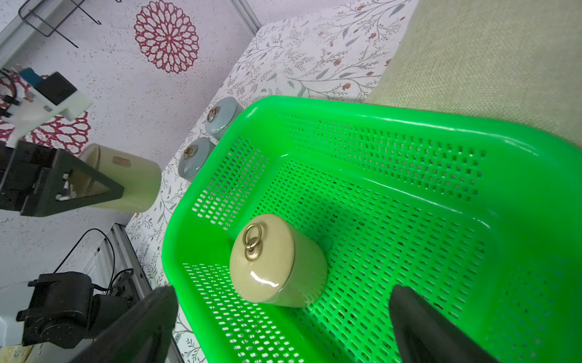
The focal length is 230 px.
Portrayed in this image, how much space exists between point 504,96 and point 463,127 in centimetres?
2.9

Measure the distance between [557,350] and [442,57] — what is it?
21.2cm

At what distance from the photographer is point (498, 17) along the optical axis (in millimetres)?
171

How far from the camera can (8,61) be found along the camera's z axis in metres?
0.454

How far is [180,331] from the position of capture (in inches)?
14.58

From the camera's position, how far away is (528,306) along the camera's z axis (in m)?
0.186

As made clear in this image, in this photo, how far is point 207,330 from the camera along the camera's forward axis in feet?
0.728

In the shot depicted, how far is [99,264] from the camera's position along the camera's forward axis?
1.979ft

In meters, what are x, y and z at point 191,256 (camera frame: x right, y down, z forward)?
(-0.137, 0.095, 0.318)

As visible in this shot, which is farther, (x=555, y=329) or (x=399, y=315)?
(x=555, y=329)

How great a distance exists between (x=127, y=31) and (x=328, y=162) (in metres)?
0.629

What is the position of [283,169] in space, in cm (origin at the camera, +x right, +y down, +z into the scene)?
(-1.4, -2.1, 40.2)

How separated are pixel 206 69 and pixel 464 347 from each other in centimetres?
83.4

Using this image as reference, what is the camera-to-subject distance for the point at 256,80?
0.603 metres

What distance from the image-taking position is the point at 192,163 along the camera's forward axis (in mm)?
398

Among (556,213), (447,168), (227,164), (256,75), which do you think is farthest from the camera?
(256,75)

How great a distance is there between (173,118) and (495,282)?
30.81 inches

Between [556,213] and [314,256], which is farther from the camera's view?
[314,256]

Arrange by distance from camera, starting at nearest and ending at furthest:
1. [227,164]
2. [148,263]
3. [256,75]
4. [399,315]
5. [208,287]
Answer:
[399,315] < [208,287] < [227,164] < [148,263] < [256,75]

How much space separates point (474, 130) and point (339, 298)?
0.658 ft

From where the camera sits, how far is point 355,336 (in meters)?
0.247

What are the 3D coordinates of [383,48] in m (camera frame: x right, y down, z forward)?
(0.165, -0.223, 0.409)
